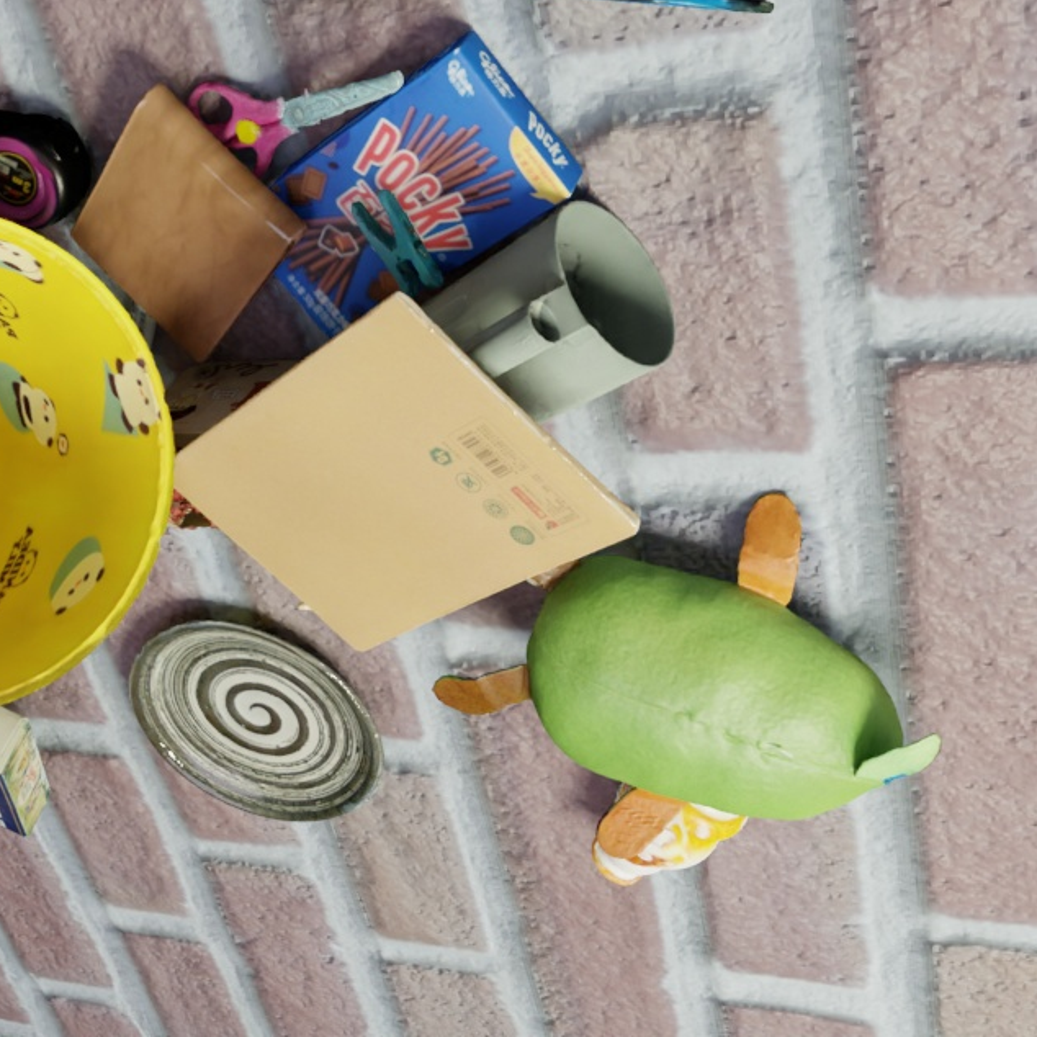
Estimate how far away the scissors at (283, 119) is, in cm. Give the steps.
Edge pixels: (186, 100), (399, 89)
True span parallel to the image plane ~ 10.0 cm
Span in the image = sqrt((399 - 186)**2 + (100 - 89)**2) = 213 px
Focal length ~ 1500 px
Depth = focal length * true span / span in the image = 1500 * 10.0 / 213 = 70.4 cm
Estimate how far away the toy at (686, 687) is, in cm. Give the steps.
Edge pixels: (442, 704), (786, 495)
True span parallel to the image plane ~ 21.1 cm
Span in the image = sqrt((786 - 442)**2 + (704 - 495)**2) = 403 px
Depth = focal length * true span / span in the image = 1500 * 21.1 / 403 = 78.5 cm
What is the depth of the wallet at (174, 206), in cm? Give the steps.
Edge pixels: (115, 142), (262, 287)
True span parallel to the image plane ~ 10.3 cm
Span in the image = sqrt((262 - 115)**2 + (287 - 142)**2) = 206 px
Depth = focal length * true span / span in the image = 1500 * 10.3 / 206 = 75.0 cm
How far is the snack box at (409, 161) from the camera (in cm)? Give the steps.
Edge pixels: (283, 289), (531, 103)
True span parallel to the image plane ~ 14.8 cm
Span in the image = sqrt((531 - 283)**2 + (289 - 103)**2) = 310 px
Depth = focal length * true span / span in the image = 1500 * 14.8 / 310 = 71.6 cm
